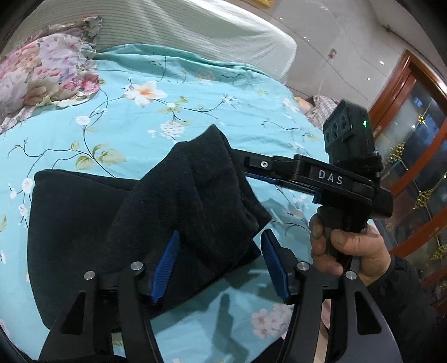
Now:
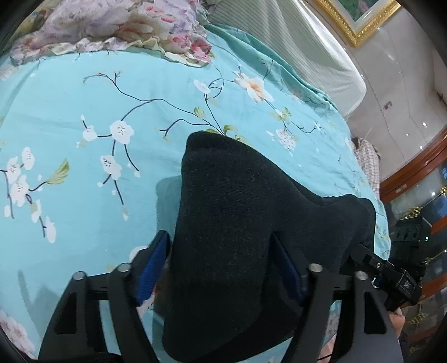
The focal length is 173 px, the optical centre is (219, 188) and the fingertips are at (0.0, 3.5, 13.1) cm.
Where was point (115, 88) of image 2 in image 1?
[24, 153]
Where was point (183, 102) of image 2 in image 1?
[64, 142]
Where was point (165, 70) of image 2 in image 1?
[56, 120]
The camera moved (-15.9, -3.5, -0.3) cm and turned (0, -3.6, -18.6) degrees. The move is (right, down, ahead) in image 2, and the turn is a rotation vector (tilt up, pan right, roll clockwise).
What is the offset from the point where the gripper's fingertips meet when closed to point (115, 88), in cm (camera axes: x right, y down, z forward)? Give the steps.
Match in image 1: (24, 153)
Lens distortion: too large to triangulate
Estimated depth ≈ 16.2 cm
Right of the camera ≈ -13.3 cm
Down from the camera ≈ -12.7 cm
From the fingertips = (right, down, depth) - fingertips = (-13.3, -12.7, 16.2) - (0.0, 3.5, 13.1) = (-13.3, -16.2, 3.1) cm
Would the fingertips close on that exact spot? no
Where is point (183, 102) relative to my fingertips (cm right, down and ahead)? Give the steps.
Match in image 1: (64, 142)
Lens distortion: too large to triangulate
Estimated depth ≈ 21.0 cm
Right of the camera ≈ -4.9 cm
Down from the camera ≈ -11.7 cm
From the fingertips = (right, down, depth) - fingertips = (-4.9, -11.7, 21.0) - (0.0, 3.5, 13.1) = (-4.9, -15.2, 7.9) cm
Would the fingertips close on that exact spot? no
